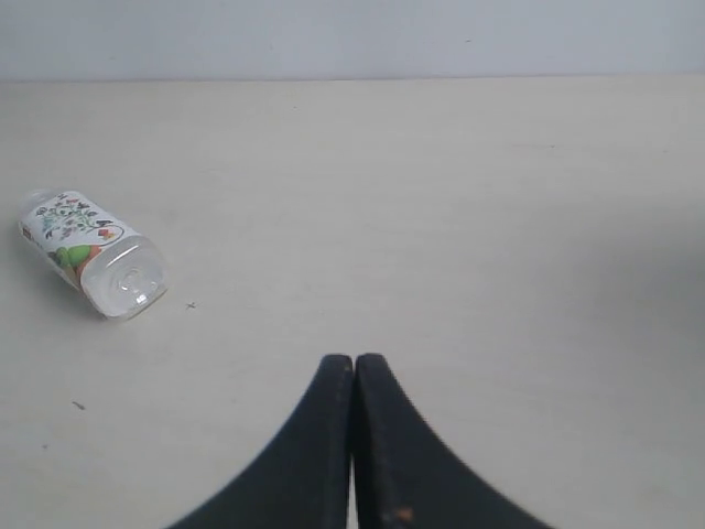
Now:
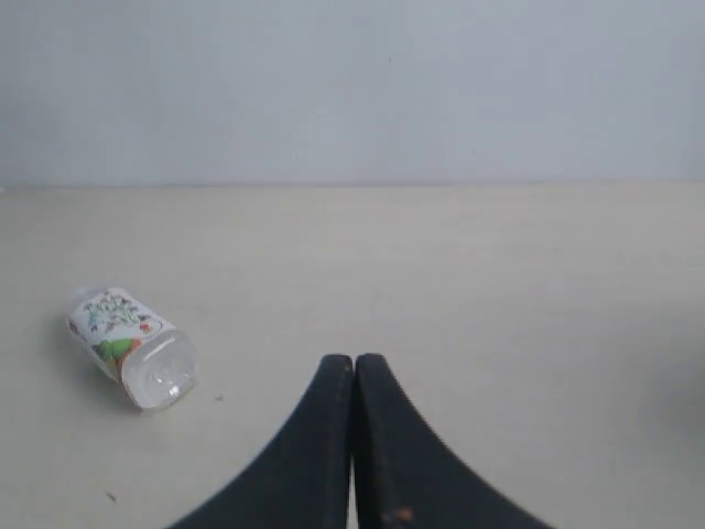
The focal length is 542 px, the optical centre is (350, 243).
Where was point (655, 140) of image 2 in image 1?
[661, 30]
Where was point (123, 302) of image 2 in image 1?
[80, 206]
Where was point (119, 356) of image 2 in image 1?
[77, 264]
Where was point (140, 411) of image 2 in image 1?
[105, 319]
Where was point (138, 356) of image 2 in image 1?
[98, 264]
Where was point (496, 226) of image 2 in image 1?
[484, 125]
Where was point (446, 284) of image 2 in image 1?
[430, 188]
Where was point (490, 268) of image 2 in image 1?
[477, 171]
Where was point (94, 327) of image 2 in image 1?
[48, 234]
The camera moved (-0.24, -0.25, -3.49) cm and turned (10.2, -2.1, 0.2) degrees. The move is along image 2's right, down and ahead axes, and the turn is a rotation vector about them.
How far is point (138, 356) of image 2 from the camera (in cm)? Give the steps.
Same point in image 1: (98, 264)
Lens distortion: small
Corrected for the turn = (98, 264) rotated by (-10.2, 2.1, -0.2) degrees = (117, 362)
Disparity in x = 117 - 138 = -21 px
Pixels from centre = 117 - 350 = -233 px
Depth = (focal length × move right - pixels from centre × move ahead) / disparity = (542 × (-0.24) - (-233) × (-3.49)) / (-21) = (-130.08 - 813.17) / (-21) = -943.25 / (-21) = 44.9 cm
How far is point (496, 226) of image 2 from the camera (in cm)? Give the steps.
Same point in image 1: (484, 125)
Lens distortion: small
Corrected for the turn = (484, 125) rotated by (-10.2, 2.1, -0.2) degrees = (502, 222)
Disparity in x = 502 - 496 = 6 px, too small to triangulate
Estimated depth ≈ 63.0 cm
